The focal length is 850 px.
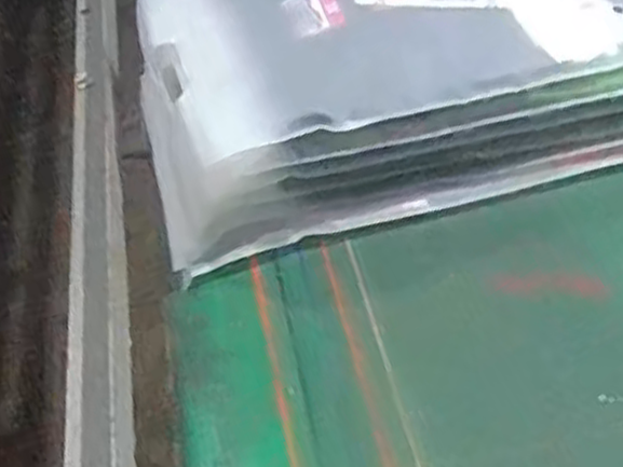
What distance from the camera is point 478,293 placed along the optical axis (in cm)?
53.1

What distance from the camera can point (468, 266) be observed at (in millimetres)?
546

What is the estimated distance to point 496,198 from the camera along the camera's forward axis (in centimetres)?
58.6

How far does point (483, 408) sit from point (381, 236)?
143 millimetres

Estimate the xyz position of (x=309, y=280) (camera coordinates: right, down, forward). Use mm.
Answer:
(-1, 30, 545)

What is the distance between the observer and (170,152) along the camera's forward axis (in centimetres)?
58.1

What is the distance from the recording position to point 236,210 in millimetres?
540

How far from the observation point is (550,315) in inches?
20.37

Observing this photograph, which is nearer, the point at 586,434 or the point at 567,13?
the point at 586,434

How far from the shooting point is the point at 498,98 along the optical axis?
0.56 meters

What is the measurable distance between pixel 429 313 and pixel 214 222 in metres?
0.15

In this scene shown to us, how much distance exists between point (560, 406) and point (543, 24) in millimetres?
265

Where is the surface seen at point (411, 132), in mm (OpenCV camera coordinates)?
(65, -66, 547)

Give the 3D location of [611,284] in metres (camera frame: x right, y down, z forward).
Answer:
(0.187, 0.031, 0.530)

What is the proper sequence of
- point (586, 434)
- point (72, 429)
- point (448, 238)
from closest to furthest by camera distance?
point (586, 434)
point (72, 429)
point (448, 238)

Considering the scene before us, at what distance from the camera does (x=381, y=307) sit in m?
0.53

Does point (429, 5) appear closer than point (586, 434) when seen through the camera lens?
No

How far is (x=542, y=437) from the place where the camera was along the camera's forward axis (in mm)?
458

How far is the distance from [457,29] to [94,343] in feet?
1.05

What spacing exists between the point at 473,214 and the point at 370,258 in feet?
0.26

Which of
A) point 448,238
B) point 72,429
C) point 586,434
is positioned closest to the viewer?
point 586,434

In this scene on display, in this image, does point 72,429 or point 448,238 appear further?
point 448,238

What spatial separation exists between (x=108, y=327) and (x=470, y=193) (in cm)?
25.4
